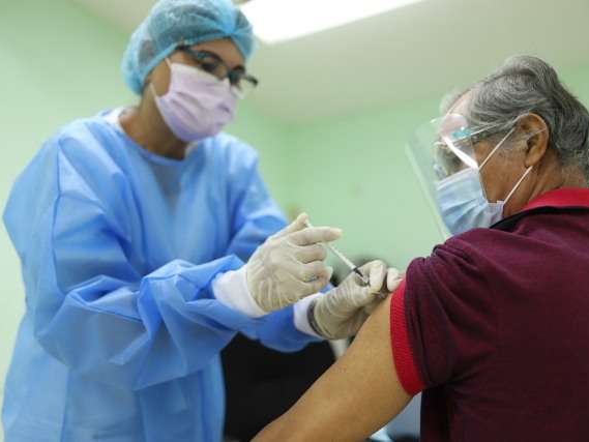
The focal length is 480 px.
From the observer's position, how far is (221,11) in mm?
1252

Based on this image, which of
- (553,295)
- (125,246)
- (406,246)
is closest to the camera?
(553,295)

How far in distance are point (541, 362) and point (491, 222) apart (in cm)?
33

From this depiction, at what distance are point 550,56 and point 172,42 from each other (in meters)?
1.53

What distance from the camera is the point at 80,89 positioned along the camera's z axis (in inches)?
73.2

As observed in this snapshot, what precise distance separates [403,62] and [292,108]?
0.81 m

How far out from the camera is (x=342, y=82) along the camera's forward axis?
2471mm

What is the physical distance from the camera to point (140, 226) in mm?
1153

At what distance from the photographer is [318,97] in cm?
268

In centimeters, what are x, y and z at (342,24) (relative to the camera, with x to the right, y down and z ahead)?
(18, -75, 184)

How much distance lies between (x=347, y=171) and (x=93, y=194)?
2.02 meters

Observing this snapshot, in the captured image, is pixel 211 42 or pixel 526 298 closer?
pixel 526 298

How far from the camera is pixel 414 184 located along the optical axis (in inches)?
102

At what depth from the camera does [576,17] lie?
177 cm

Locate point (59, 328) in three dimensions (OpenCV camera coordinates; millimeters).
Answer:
(-446, 204, 900)

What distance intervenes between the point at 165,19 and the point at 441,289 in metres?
0.98

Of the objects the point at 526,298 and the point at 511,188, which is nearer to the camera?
the point at 526,298

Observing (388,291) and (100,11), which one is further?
(100,11)

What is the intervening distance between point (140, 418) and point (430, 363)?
68 cm

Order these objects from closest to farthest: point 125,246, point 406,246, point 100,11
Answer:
point 125,246, point 100,11, point 406,246

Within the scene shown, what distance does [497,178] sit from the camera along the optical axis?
93cm

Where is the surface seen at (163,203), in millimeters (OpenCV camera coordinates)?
(-339, -45, 1233)

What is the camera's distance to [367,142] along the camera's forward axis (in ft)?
9.18
